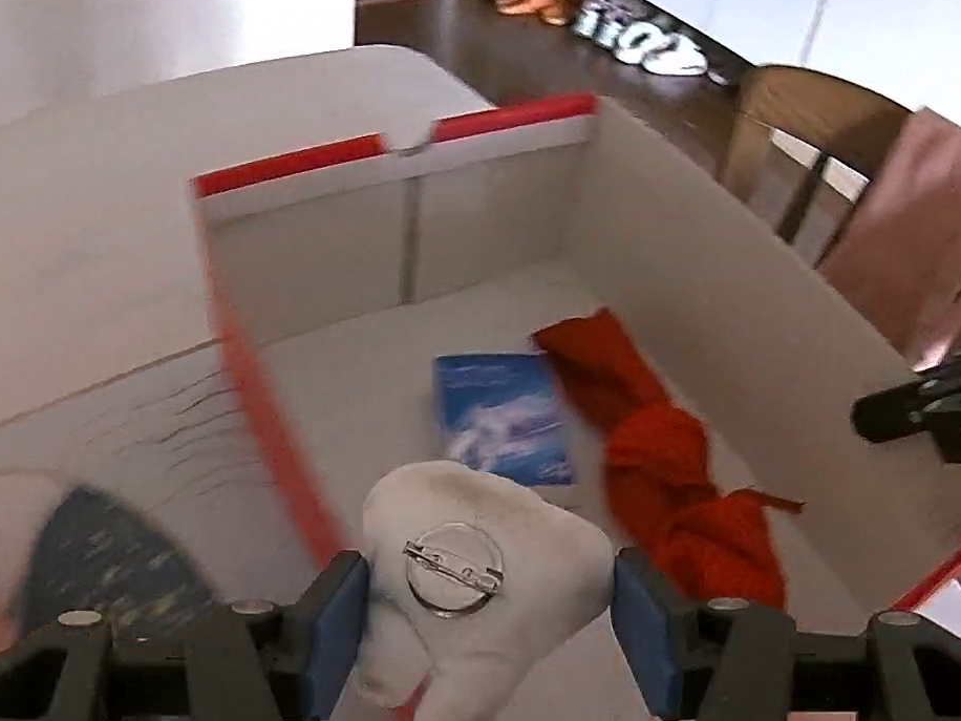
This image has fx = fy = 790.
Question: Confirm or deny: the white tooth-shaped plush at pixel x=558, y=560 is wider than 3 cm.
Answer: Yep

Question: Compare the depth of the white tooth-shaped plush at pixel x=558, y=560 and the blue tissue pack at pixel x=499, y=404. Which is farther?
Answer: Ranking the white tooth-shaped plush at pixel x=558, y=560 and the blue tissue pack at pixel x=499, y=404 by depth, the farther comes out as the blue tissue pack.

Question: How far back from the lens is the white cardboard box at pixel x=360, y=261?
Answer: Relative to the camera, the white cardboard box at pixel x=360, y=261 sits at a depth of 37.1 cm.

